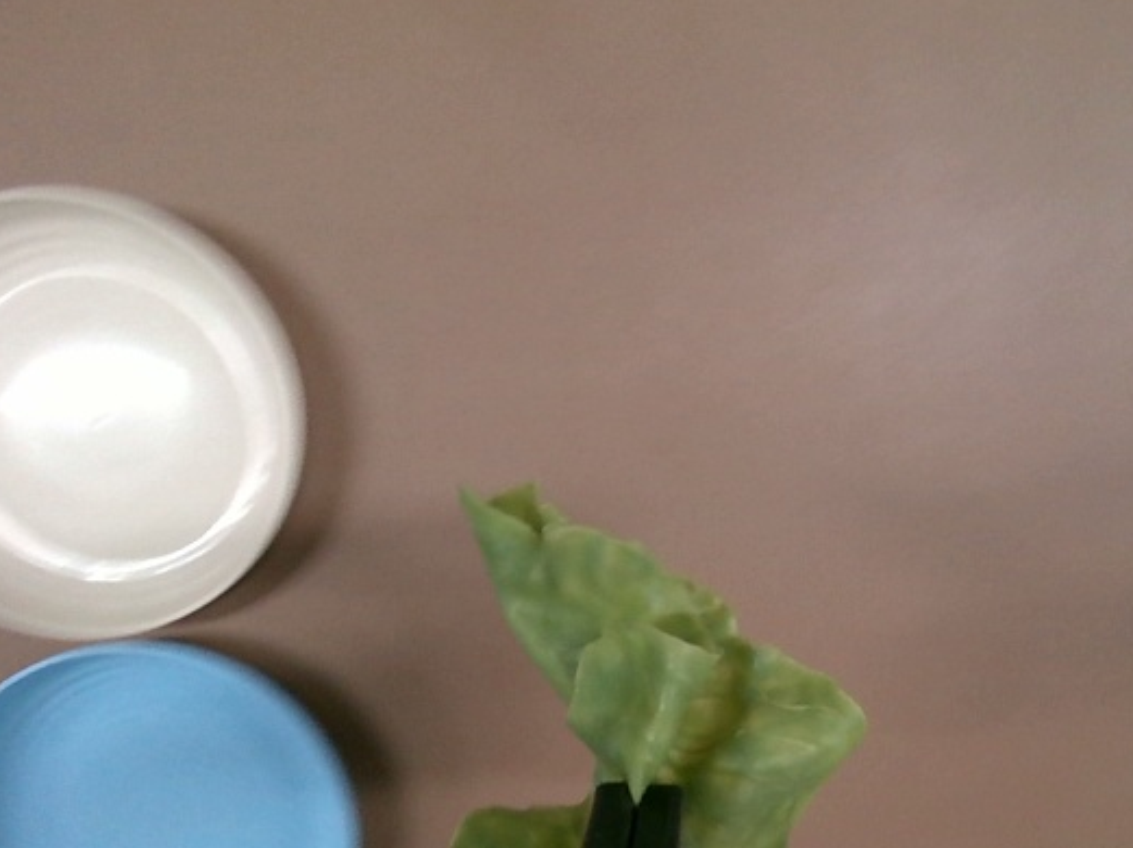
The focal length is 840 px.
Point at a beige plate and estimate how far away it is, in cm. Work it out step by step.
Location: (125, 409)
Endpoints: (150, 205), (150, 631)
Apparent span = 631 - 205 = 426 px
True span ~ 19.4 cm
Distance from the camera = focal length * true span / apparent span = 840 * 19.4 / 426 = 38.3 cm
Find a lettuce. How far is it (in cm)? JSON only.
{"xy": [657, 699], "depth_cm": 15.5}
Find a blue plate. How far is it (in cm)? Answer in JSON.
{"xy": [146, 829], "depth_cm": 41.5}
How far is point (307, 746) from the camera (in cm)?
38.6
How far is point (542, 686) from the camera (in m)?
0.415
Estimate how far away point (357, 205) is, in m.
0.379
